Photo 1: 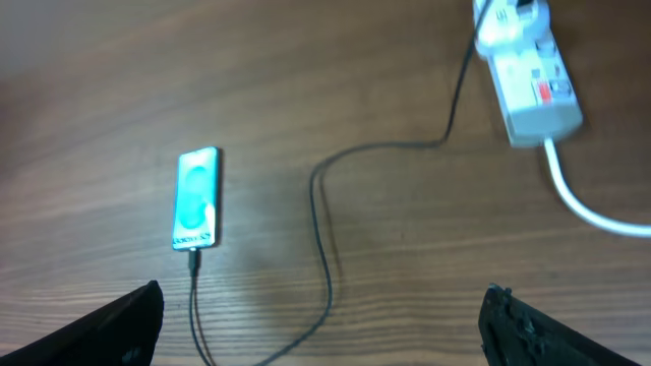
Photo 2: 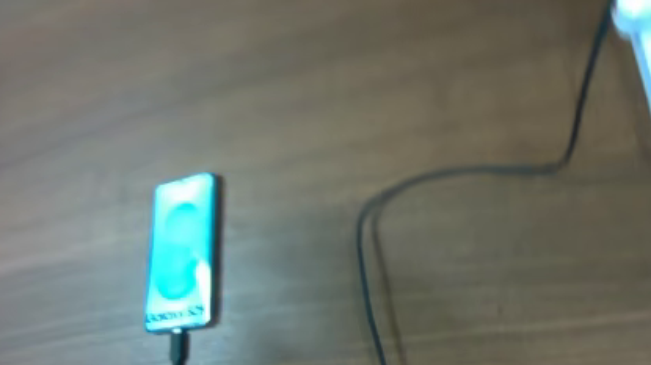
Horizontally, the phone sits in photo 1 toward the left.
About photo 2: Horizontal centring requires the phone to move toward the right.
